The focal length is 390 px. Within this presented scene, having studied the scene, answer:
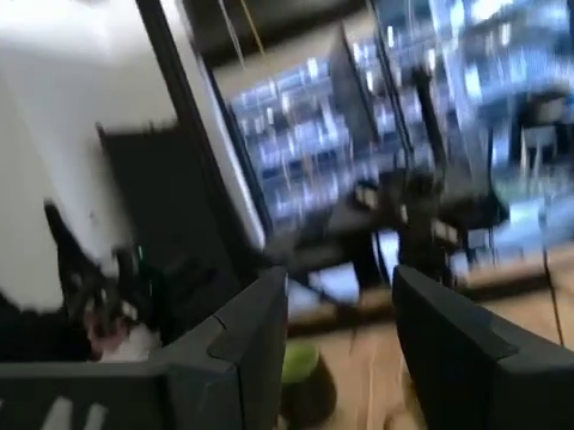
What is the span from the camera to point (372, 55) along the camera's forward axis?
3.346 m

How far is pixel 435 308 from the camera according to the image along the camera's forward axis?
0.253ft

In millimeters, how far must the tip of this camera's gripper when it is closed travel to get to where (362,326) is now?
761

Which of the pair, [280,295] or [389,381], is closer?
[280,295]

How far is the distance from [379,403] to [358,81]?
2.846 feet

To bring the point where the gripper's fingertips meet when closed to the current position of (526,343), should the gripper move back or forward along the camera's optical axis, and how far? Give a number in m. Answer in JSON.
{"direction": "back", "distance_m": 0.047}

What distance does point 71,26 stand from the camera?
10.581ft

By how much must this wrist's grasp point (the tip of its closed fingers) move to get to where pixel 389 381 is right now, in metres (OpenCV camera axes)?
(0.152, 0.256, 0.519)

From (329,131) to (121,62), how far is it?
77.48 inches

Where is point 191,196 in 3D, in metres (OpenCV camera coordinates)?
(-0.814, -0.161, 3.425)

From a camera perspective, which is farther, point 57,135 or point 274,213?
point 274,213

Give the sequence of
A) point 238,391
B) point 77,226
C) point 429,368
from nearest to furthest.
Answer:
point 238,391
point 429,368
point 77,226

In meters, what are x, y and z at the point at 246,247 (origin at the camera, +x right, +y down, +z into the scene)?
(-0.081, 0.068, 0.816)

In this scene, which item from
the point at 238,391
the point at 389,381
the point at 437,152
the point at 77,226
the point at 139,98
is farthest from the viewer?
the point at 139,98

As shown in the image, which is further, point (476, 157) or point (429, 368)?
point (476, 157)

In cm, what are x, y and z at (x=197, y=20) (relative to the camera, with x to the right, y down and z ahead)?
(-79.5, -175.1, 353.7)

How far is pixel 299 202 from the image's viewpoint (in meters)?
3.832

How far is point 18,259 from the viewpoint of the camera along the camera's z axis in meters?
2.964

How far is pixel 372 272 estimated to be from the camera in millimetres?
1156

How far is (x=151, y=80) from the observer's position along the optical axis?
354.9 centimetres

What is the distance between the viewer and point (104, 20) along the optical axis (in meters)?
3.480

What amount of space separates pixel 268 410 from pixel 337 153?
3.646m

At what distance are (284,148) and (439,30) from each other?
1.694 meters

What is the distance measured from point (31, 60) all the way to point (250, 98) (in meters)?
1.687

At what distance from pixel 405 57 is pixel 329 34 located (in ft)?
2.285

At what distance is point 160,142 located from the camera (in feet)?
11.083

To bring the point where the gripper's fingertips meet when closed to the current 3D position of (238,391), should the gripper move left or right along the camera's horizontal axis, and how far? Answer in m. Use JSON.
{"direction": "left", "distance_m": 0.024}
